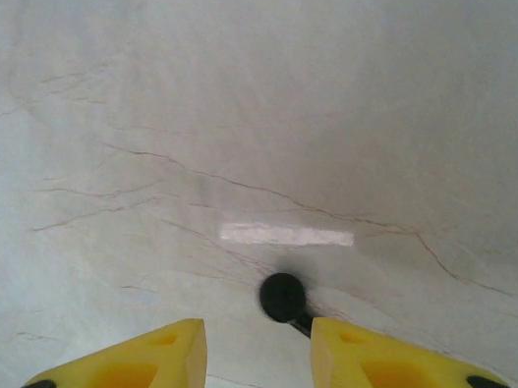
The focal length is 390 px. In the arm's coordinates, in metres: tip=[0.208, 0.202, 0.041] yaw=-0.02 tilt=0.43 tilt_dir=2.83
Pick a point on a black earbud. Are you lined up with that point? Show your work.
Black earbud: at (283, 298)
Where the gripper would land: (297, 273)
Error right in the picture ≈ -0.004 m
Error up in the picture ≈ -0.008 m
Picture right, in the arm's axes = (cos(yaw), sin(yaw)) = (cos(-0.02), sin(-0.02)) = (1.000, -0.020)
Picture up, in the arm's axes = (-sin(yaw), cos(yaw)) = (0.020, 1.000)
Move = error right × picture right + error up × picture up = -0.004 × (1.000, -0.020) + (-0.008) × (0.020, 1.000) = (-0.004, -0.008) m
Goal = tip + move = (0.208, 0.202) + (-0.004, -0.008) = (0.204, 0.194) m
Distance to move = √((-0.004)² + (-0.008)²) = 0.009 m
Lined up (within 0.02 m)? 0.009 < 0.02, so yes
